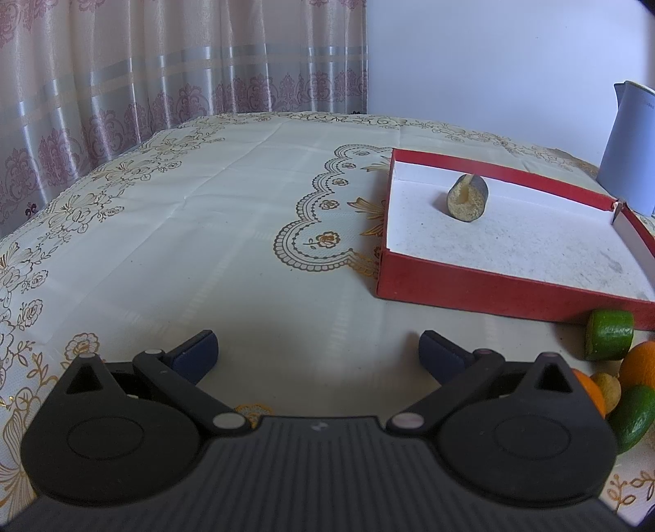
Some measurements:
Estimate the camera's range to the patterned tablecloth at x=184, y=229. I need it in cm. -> 24.1 centimeters
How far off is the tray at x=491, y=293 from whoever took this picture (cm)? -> 14.9 centimeters
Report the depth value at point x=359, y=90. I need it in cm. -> 116.1 centimeters
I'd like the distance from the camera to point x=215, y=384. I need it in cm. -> 13.3 centimeters
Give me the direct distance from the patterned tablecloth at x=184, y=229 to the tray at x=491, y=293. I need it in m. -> 0.233 meters
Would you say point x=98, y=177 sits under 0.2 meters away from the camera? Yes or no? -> no
